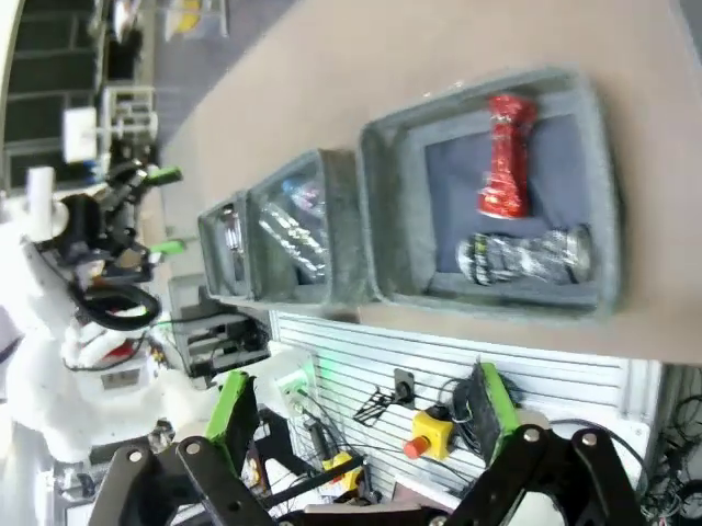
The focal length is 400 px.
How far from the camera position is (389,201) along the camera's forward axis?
50.0cm

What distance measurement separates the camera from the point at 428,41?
0.453 metres

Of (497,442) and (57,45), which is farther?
(57,45)

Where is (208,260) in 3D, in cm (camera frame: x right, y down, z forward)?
(-37.4, -2.6, 99.7)

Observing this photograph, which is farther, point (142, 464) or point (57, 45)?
point (57, 45)

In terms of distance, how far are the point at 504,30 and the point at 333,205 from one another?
1.003 feet

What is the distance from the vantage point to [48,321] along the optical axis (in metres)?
0.408

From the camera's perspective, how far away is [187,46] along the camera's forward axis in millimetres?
3431

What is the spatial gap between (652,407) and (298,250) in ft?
2.131

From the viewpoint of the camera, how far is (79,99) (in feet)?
14.253

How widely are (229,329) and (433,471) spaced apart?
2.065 metres

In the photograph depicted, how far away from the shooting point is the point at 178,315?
2116 mm

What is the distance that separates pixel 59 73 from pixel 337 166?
19.830ft

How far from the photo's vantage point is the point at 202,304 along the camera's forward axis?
7.658ft

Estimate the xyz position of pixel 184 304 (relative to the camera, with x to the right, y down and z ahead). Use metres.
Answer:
(-0.989, 0.201, 2.212)

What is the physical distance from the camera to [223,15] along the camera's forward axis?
100.29 inches

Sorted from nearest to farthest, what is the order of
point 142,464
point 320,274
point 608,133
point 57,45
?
point 142,464 → point 608,133 → point 320,274 → point 57,45

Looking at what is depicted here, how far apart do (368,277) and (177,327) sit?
72.98 inches

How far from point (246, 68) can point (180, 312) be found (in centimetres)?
169.2

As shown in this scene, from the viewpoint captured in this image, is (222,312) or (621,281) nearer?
(621,281)

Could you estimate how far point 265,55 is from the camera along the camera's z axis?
0.760 metres

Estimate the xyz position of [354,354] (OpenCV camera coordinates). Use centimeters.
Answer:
(0.7, 19.5, 90.6)

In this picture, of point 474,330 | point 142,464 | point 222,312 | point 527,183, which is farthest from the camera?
point 222,312
